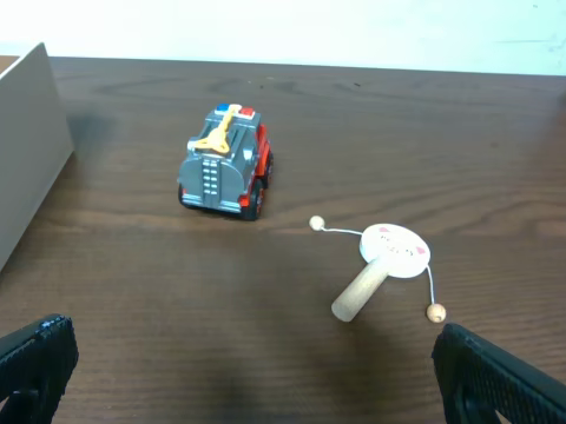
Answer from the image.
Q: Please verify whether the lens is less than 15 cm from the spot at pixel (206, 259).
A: Nope.
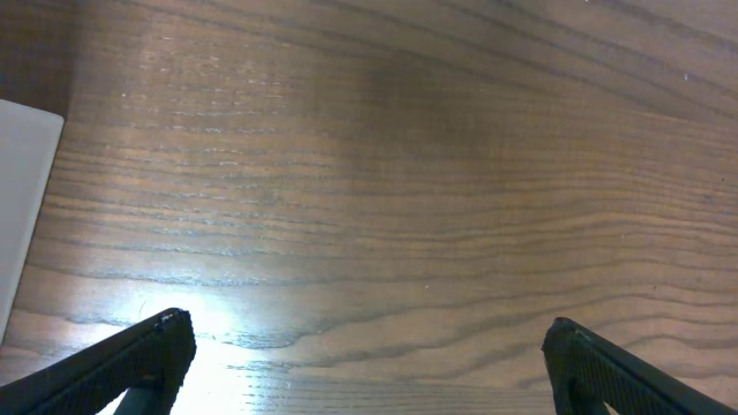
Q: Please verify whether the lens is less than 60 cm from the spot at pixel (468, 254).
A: Yep.
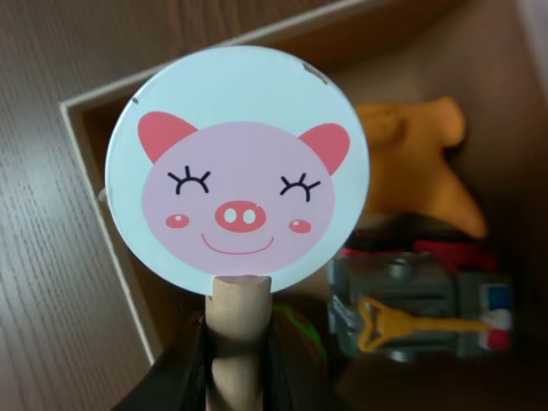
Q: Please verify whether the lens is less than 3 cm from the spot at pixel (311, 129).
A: Nope.
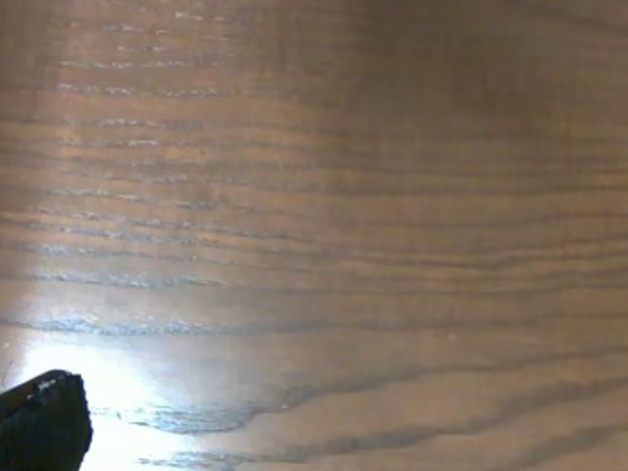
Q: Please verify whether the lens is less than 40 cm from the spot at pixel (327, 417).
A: Yep.
